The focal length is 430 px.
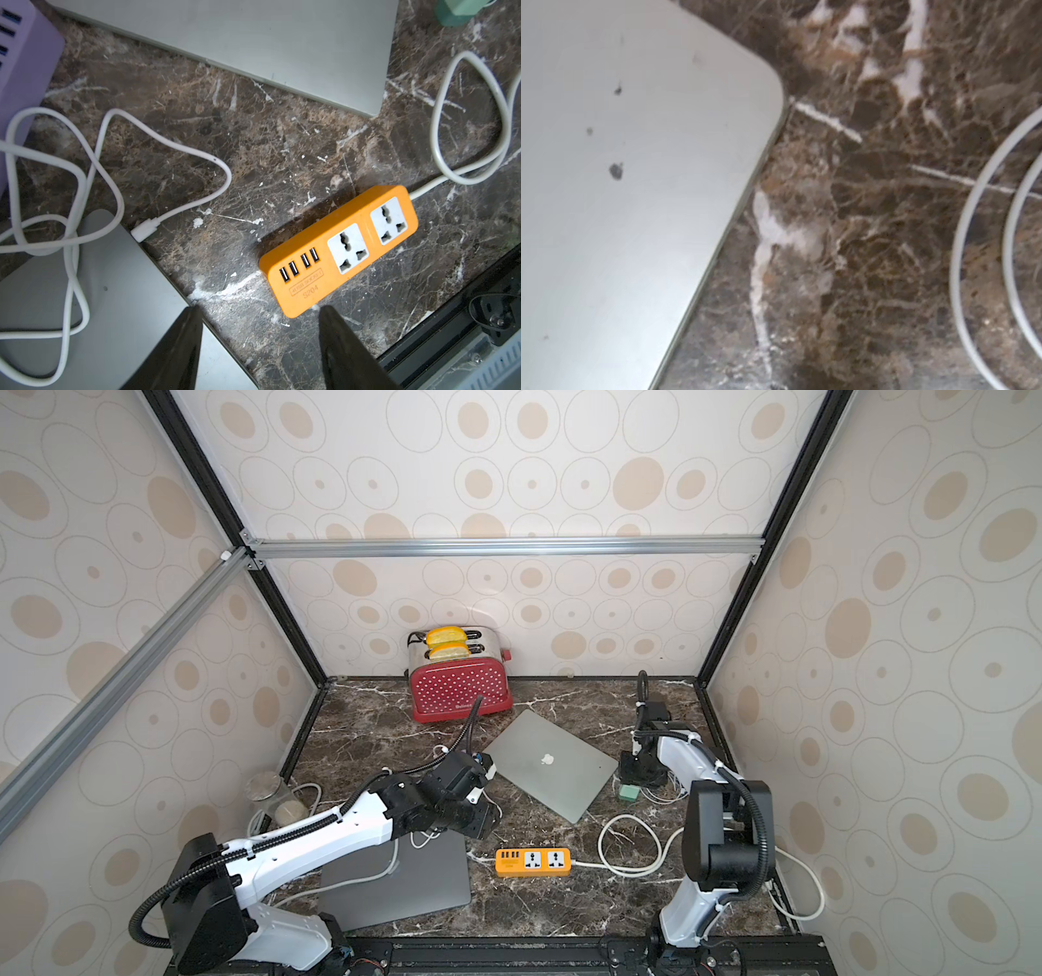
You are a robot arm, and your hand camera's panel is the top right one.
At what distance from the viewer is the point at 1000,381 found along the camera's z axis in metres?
0.126

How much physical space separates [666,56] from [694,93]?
11mm

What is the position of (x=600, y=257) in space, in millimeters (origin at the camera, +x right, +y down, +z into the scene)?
(-54, 18, 136)

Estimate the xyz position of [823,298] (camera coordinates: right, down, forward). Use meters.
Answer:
(0.014, 0.032, 0.138)

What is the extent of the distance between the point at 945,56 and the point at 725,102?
63 millimetres

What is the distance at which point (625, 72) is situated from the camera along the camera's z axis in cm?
13.0

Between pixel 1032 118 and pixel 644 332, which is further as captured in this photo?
pixel 644 332

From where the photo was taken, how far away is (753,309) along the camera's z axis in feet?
0.469

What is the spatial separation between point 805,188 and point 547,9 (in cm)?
8.2

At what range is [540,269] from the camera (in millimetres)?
141

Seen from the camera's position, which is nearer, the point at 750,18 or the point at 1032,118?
the point at 1032,118

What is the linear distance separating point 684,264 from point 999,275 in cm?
9.6

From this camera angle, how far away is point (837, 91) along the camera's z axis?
13.2 cm

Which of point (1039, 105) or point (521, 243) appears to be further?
point (521, 243)

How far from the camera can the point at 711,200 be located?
0.128 m

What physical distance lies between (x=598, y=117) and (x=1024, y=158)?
0.122m

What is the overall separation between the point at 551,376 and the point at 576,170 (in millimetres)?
65

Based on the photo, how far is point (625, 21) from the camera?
12.9cm

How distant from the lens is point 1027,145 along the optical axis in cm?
12.2

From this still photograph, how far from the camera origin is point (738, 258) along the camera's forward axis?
143 millimetres

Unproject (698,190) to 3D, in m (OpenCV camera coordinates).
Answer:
(-0.023, 0.000, 0.129)
